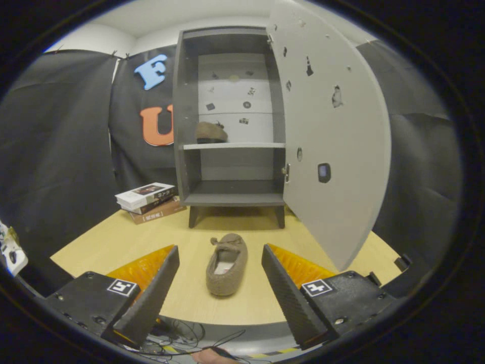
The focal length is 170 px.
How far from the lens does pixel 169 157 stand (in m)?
0.880

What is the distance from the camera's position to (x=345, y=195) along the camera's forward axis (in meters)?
0.213

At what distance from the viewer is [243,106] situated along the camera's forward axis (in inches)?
27.22

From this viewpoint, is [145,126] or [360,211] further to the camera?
[145,126]

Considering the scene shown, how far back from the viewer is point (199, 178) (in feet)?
2.403

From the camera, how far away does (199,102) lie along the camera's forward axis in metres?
0.679

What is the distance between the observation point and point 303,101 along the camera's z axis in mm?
310

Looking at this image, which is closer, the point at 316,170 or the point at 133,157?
the point at 316,170

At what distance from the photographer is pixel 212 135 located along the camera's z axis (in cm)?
51.3

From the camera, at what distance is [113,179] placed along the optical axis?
848 mm

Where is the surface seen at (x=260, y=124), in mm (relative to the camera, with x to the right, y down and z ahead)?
(88, -298, 712)

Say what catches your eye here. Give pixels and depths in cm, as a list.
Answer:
- table (113,242): 39.1 cm
- open door (334,151): 23.4 cm
- cabinet (231,199): 51.4 cm

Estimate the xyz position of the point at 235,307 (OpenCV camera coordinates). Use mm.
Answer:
(0, 285, 235)

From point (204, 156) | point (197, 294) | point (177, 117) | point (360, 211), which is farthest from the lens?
point (204, 156)

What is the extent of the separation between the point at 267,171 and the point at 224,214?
0.298m

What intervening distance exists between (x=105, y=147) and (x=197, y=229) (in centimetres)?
86.7

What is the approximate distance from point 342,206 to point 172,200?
67.3cm

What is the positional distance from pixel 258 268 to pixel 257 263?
0.020 meters
